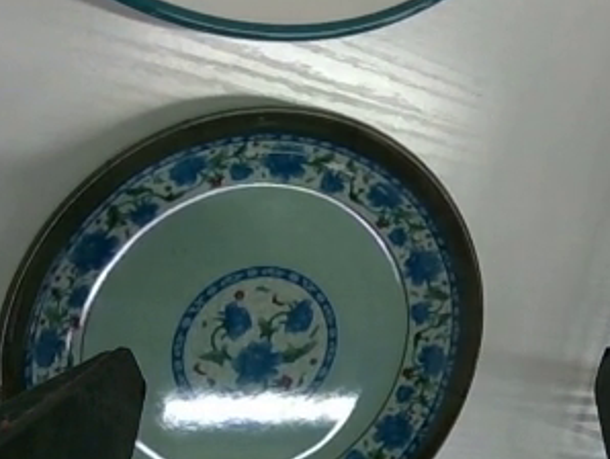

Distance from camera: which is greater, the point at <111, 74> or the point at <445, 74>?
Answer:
point at <445, 74>
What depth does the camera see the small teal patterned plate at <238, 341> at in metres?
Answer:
0.252
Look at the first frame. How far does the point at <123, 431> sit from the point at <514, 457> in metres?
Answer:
0.209
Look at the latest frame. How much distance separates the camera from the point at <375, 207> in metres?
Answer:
0.253
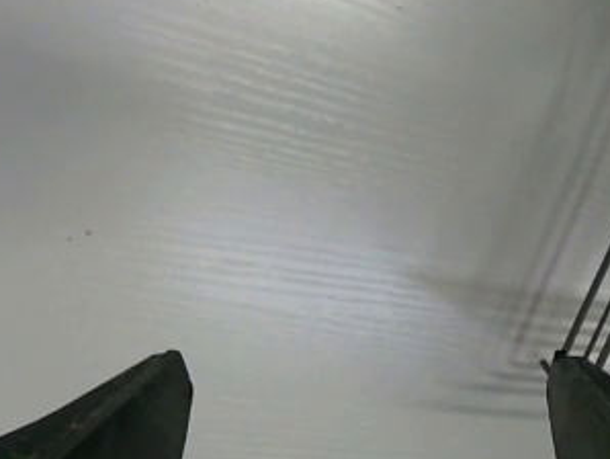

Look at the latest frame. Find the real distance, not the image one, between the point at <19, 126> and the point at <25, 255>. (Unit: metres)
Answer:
0.043
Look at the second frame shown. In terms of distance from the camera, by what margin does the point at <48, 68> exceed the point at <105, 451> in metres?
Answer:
0.143
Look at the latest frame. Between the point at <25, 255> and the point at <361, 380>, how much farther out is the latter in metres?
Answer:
0.066
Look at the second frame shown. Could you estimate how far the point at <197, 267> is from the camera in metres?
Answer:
0.291
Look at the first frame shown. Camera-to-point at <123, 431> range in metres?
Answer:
0.142
